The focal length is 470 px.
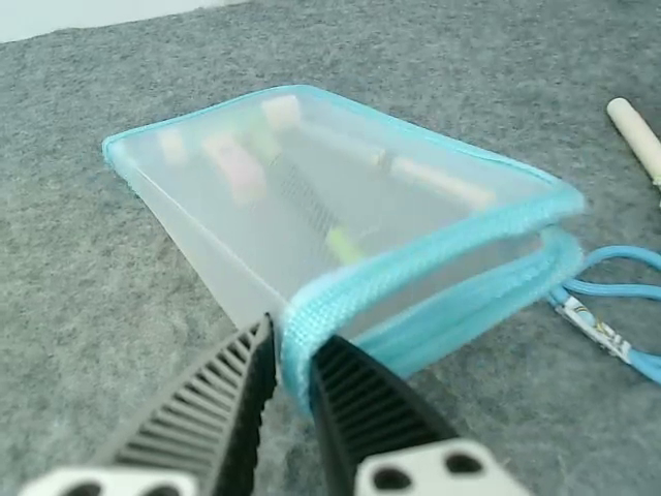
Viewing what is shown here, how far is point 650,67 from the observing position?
1.066ft

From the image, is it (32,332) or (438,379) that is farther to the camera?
(32,332)

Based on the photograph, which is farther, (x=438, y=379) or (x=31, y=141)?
(x=31, y=141)

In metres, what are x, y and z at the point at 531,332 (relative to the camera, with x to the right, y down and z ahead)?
(0.089, 0.036, 0.205)

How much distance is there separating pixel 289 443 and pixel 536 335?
4.52 inches

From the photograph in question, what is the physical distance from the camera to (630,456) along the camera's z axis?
6.79 inches

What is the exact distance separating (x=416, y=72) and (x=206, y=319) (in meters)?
0.23

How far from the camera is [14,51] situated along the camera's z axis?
377 mm

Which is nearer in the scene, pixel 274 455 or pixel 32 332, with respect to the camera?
pixel 274 455

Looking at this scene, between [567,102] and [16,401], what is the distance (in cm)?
34.6

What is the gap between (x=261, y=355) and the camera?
0.363ft

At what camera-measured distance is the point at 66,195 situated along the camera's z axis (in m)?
0.27

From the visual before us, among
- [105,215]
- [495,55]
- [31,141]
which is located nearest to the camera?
[105,215]

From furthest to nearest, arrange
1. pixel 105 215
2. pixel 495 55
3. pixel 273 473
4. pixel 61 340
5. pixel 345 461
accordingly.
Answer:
1. pixel 495 55
2. pixel 105 215
3. pixel 61 340
4. pixel 273 473
5. pixel 345 461

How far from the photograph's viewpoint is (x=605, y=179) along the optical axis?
26.0cm

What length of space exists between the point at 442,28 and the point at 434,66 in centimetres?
5.4

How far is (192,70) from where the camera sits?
34.6 centimetres

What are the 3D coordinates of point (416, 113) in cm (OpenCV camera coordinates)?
(5.8, -8.9, 30.4)

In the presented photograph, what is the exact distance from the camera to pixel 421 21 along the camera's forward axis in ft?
1.23

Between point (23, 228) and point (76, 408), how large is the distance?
0.388 feet

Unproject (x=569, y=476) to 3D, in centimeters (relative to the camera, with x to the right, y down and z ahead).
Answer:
(8.8, 8.2, 17.0)

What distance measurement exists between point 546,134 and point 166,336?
24.5 cm

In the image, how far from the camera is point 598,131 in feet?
0.94
